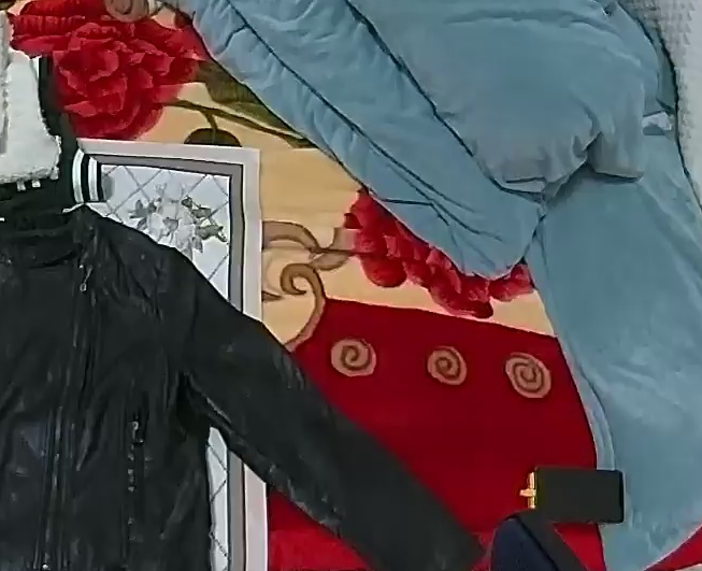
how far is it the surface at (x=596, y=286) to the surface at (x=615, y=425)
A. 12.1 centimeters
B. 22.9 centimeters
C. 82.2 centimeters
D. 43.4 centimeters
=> B
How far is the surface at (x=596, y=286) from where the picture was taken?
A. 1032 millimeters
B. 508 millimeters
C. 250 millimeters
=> A
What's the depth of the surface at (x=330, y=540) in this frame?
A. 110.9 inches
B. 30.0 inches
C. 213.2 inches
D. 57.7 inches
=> B
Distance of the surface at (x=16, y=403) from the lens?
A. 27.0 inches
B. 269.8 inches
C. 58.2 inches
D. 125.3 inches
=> A
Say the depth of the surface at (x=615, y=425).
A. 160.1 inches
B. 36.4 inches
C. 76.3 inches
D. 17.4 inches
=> B
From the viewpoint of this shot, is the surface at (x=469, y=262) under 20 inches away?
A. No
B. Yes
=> A
